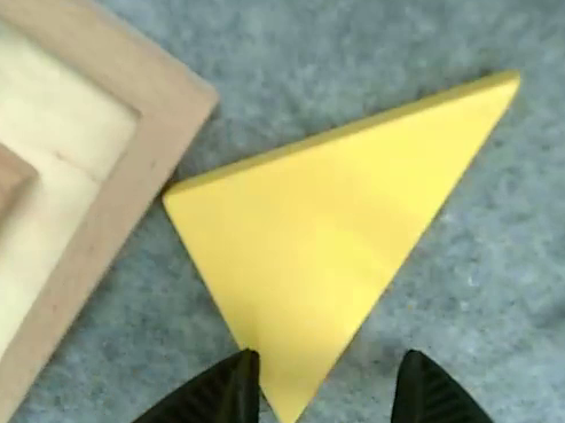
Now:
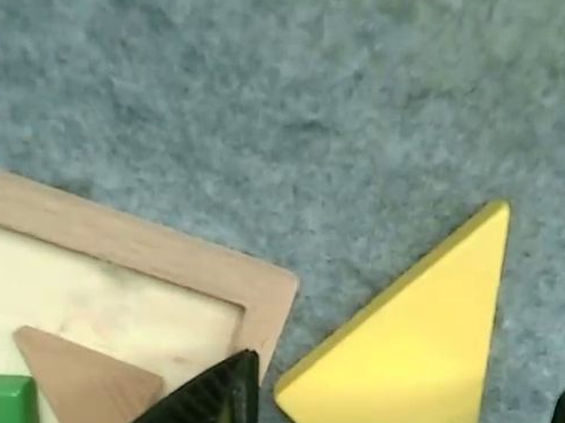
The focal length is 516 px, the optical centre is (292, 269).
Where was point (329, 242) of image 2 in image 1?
[270, 59]
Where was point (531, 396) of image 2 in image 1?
[445, 301]
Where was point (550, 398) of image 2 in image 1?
[464, 309]
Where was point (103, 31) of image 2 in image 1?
out of view
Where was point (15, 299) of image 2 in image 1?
out of view
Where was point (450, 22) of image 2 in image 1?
out of view
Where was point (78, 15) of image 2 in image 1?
out of view
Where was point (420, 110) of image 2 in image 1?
out of view
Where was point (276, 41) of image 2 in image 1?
out of view
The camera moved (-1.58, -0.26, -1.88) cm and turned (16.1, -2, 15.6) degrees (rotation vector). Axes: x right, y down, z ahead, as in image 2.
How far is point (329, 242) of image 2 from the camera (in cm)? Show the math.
Match in image 1: (270, 59)
Lens distortion: small
With the camera's turn undone = (270, 59) rotated by (-16.1, 2, -15.6) degrees = (256, 223)
Shift in x = 256 - 329 = -73 px
Pixels from centre = 256 - 292 = -36 px
Depth = (focal length * move right - pixels from centre * move ahead) / shift = (516 * (-1.58) - (-36) * (-1.88)) / (-73) = (-815.28 - 67.68) / (-73) = -882.96 / (-73) = 12.1 cm
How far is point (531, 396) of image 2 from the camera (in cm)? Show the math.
Match in image 1: (445, 301)
Lens distortion: small
With the camera's turn undone = (445, 301) rotated by (-16.1, 2, -15.6) degrees = (496, 404)
Shift in x = 496 - 531 = -35 px
Pixels from centre = 496 - 292 = 204 px
Depth = (focal length * move right - pixels from centre * move ahead) / shift = (516 * (-1.58) - 204 * (-1.88)) / (-35) = (-815.28 - (-383.52)) / (-35) = -431.76 / (-35) = 12.3 cm
